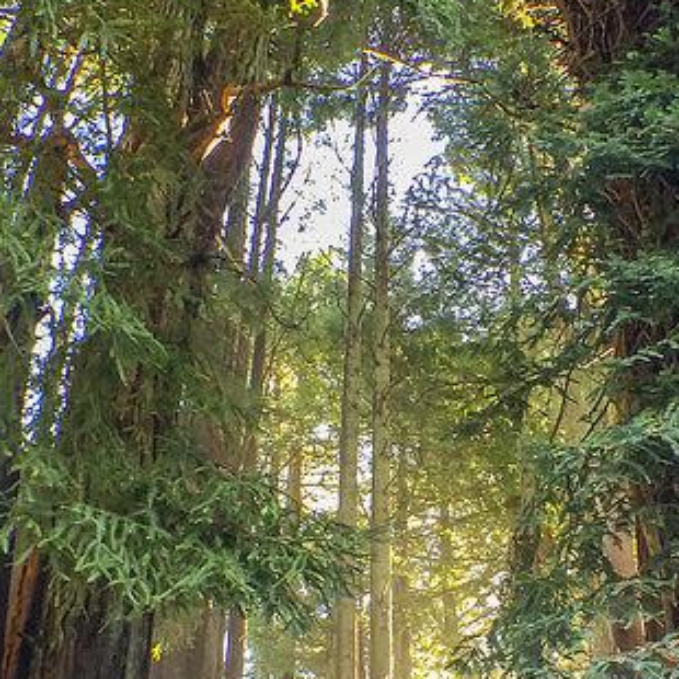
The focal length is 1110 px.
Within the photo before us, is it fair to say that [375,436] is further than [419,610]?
No

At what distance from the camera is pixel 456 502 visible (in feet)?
44.4

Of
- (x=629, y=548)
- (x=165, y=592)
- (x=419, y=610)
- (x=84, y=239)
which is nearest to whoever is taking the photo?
(x=165, y=592)

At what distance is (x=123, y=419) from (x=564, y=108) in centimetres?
311

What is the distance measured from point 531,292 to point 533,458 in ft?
12.4

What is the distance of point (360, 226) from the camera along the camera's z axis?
1418 cm

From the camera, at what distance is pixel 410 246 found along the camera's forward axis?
13.7 metres

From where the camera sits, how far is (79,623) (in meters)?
6.18

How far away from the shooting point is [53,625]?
6.19 meters

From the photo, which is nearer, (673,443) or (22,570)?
(673,443)

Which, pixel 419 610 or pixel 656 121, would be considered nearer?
pixel 656 121

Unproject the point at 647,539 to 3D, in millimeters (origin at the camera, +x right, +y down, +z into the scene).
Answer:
(1837, 1196, 6428)

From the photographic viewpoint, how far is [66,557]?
5775 millimetres

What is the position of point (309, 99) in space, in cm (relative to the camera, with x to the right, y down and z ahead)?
(-22, -191, 916)

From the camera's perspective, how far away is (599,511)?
21.0 ft

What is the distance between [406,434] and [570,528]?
5661 millimetres

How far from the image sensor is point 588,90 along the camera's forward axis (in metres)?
6.72

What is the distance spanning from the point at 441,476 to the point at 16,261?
7.92m

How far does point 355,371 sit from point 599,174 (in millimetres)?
7877

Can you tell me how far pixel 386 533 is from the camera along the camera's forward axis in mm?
6663

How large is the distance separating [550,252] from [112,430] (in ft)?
9.33

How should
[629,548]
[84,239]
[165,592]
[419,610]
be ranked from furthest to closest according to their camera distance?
1. [419,610]
2. [629,548]
3. [84,239]
4. [165,592]

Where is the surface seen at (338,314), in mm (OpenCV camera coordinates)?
(4, -305, 14225)
